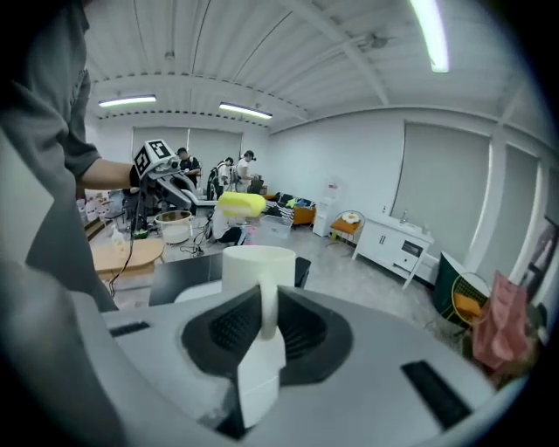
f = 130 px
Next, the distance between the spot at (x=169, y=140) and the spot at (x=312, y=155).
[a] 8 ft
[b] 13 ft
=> b
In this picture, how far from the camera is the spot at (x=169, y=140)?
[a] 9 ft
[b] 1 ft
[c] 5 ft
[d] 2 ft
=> a
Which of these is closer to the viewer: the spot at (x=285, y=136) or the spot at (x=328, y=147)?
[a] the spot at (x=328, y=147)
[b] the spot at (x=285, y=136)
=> a
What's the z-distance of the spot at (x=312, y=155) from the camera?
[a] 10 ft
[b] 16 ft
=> a
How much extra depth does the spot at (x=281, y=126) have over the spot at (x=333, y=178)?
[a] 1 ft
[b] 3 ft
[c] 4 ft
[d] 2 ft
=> b
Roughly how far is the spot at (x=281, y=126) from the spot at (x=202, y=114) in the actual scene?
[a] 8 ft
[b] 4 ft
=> a
